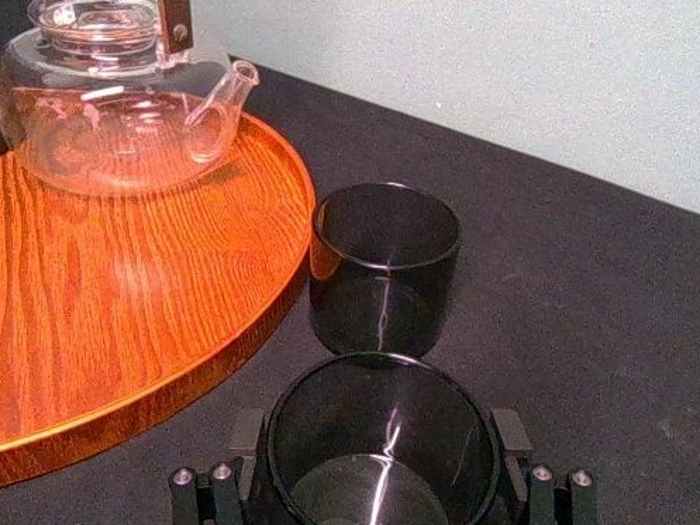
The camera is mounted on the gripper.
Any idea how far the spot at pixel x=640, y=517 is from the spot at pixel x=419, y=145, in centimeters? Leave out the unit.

29.3

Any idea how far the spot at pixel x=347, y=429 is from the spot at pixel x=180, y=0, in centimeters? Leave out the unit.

23.2

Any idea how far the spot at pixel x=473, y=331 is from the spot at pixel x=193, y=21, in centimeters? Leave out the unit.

47.0

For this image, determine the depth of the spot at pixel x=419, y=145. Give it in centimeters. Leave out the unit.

42.2

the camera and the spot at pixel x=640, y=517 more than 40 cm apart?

no

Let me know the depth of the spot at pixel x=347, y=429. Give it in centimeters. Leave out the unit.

19.5

